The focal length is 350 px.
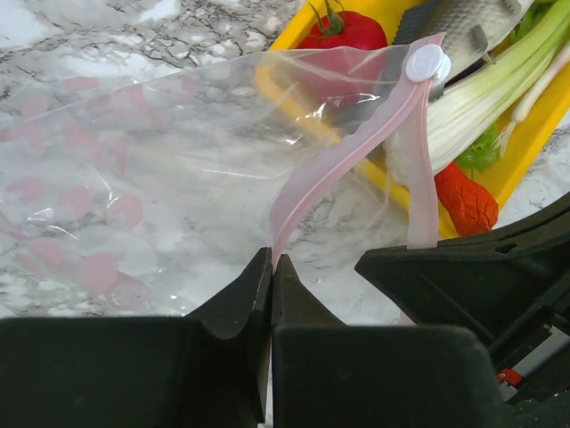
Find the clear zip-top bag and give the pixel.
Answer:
[134,178]

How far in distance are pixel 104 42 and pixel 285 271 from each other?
313 mm

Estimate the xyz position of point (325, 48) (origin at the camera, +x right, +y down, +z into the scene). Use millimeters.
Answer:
(30, -135, 277)

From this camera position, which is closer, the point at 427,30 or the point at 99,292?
the point at 427,30

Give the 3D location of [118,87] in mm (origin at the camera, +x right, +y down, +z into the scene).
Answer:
(-154, -119, 317)

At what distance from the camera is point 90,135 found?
1.033 feet

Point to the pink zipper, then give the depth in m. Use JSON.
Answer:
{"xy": [338, 160], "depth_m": 0.150}

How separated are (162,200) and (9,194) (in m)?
0.131

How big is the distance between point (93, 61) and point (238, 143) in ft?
0.484

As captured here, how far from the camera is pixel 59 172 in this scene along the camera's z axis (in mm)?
312

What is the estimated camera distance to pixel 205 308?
0.087 meters

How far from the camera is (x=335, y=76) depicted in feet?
0.935

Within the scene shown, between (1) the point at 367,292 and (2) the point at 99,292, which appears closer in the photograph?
(2) the point at 99,292

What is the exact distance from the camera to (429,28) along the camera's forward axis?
27.1 centimetres

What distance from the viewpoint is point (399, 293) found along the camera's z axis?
0.650 ft

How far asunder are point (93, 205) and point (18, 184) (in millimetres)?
65

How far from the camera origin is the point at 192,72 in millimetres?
327

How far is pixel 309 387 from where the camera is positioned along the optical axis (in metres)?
0.030
